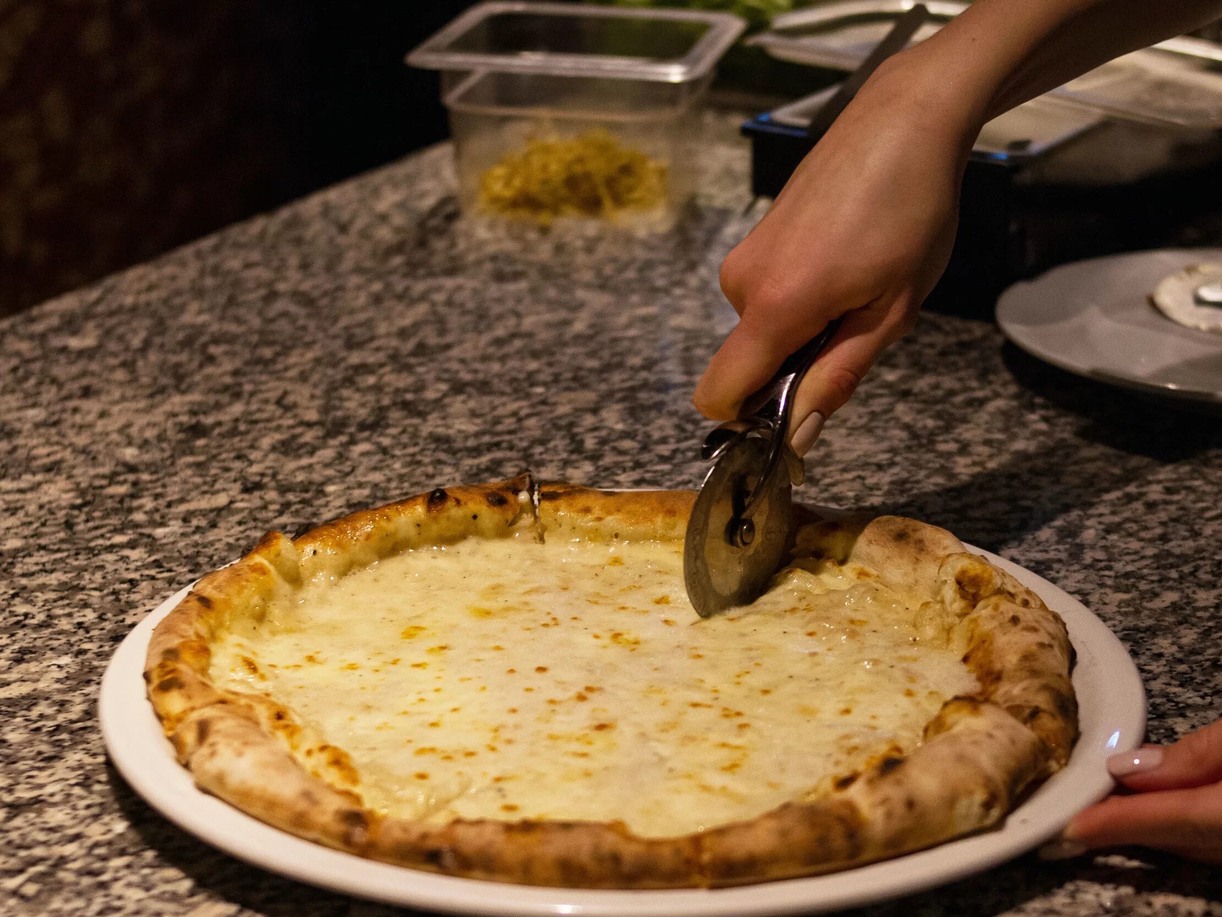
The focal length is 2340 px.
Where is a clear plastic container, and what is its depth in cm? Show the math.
Pixel: (577, 107)
Edges: (448, 113), (702, 100)
Size in the image = sqrt((702 - 448)^2 + (113 - 100)^2) = 254 px
Real size ≈ 14.5 cm
Distance = focal length * real size / size in the image = 2340 * 14.5 / 254 = 133.6 cm
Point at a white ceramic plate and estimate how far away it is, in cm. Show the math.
Pixel: (634, 904)
Edges: (172, 821), (1105, 788)
Size in the image = sqrt((1105 - 172)^2 + (821 - 788)^2) = 934 px
Real size ≈ 26.4 cm
Distance = focal length * real size / size in the image = 2340 * 26.4 / 934 = 66.1 cm
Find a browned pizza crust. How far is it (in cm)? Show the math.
Pixel: (606, 851)
Edges: (151, 693), (1075, 719)
Size in the image = sqrt((1075 - 151)^2 + (719 - 693)^2) = 924 px
Real size ≈ 27.4 cm
Distance = focal length * real size / size in the image = 2340 * 27.4 / 924 = 69.4 cm
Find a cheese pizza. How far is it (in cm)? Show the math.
Pixel: (608, 694)
Edges: (146, 674), (1070, 707)
Size in the image = sqrt((1070 - 146)^2 + (707 - 674)^2) = 925 px
Real size ≈ 29.2 cm
Distance = focal length * real size / size in the image = 2340 * 29.2 / 925 = 73.9 cm
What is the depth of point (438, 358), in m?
1.108
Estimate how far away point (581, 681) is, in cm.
74.7
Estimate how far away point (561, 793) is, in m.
0.685
